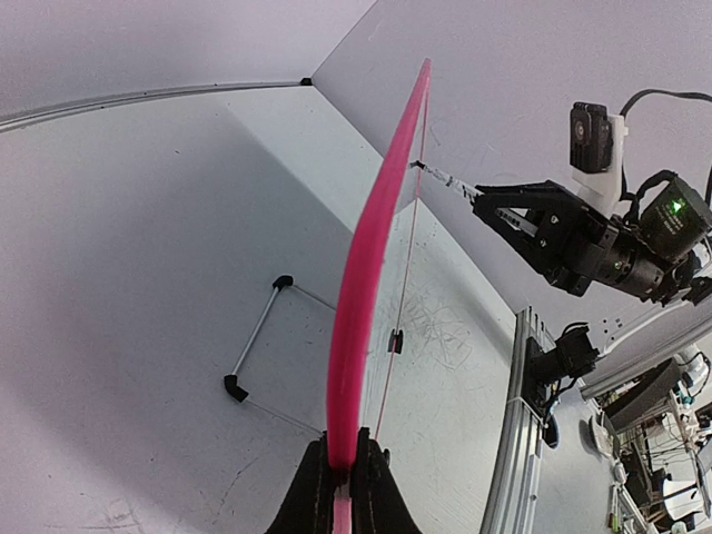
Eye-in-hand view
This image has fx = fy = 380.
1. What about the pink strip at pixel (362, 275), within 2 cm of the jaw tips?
no
